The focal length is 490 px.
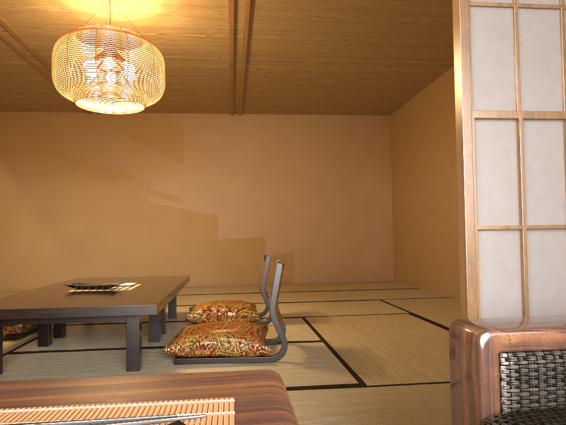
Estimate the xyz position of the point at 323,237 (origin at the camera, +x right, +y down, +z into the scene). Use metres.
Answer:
(0.59, 0.22, 7.23)

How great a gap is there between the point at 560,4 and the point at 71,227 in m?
6.71

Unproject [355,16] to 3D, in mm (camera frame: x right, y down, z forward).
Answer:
(597, -1698, 4056)

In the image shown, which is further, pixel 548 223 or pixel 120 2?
pixel 120 2

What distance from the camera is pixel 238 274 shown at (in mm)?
7087

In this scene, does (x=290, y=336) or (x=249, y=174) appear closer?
(x=290, y=336)

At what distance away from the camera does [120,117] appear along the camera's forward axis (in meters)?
6.99

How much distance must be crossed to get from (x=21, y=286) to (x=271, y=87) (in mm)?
4371

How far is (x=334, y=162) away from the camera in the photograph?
7287 millimetres

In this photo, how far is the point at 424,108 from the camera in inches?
240

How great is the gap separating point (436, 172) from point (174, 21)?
3.35 metres

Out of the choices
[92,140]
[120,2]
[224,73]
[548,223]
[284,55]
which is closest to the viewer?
[548,223]

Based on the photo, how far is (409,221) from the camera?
6.65m

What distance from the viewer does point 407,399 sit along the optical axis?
2.06 m

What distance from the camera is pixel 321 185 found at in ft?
23.8

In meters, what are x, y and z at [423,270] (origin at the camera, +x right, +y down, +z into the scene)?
(1.77, 0.61, 6.17)

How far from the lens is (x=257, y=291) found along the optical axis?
6.33 m

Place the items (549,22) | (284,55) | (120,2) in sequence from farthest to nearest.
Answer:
(284,55), (120,2), (549,22)

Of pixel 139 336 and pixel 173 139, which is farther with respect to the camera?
pixel 173 139

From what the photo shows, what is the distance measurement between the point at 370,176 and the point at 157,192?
313 centimetres

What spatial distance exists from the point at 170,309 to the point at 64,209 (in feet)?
11.4

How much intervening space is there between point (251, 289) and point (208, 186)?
1.63 metres

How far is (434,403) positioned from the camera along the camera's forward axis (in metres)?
2.00
